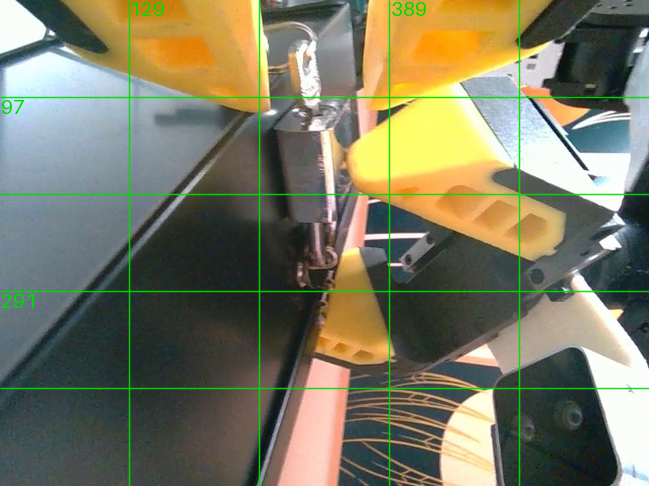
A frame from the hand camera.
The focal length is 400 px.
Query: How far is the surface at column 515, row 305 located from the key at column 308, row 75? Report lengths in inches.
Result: 4.4
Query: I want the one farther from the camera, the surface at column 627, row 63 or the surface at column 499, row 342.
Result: surface at column 627, row 63
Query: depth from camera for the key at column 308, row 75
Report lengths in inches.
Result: 4.1
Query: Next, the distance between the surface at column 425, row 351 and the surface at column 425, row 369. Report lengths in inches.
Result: 0.4
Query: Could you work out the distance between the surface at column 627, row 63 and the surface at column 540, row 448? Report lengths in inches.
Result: 16.2
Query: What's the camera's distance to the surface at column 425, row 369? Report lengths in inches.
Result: 7.5
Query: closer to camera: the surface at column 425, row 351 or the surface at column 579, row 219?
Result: surface at column 579, row 219
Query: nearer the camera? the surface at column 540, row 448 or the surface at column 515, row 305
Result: surface at column 540, row 448
